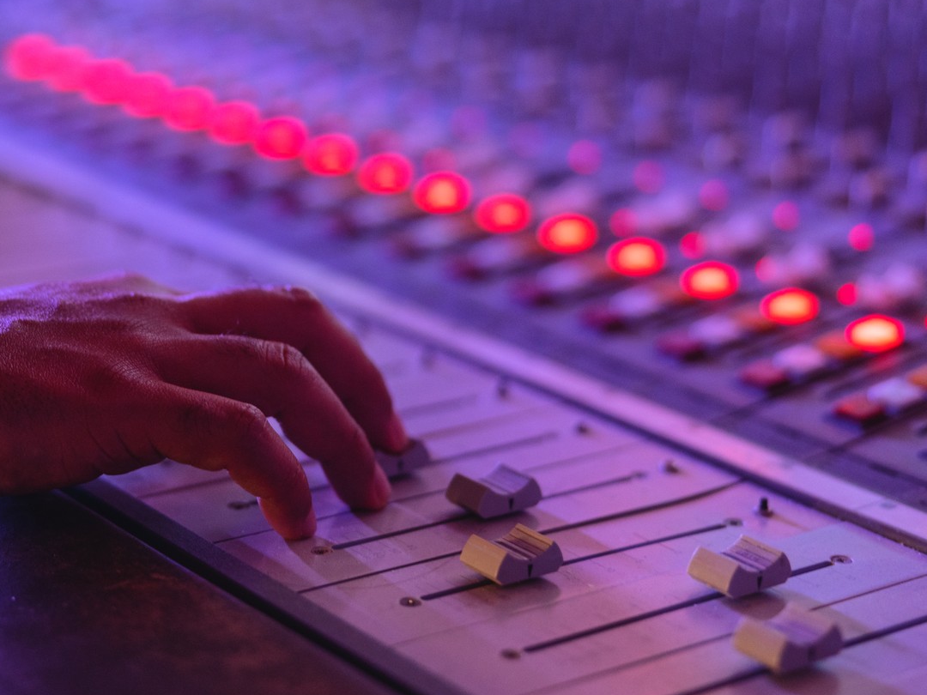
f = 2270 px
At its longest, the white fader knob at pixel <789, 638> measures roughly 2.7cm.
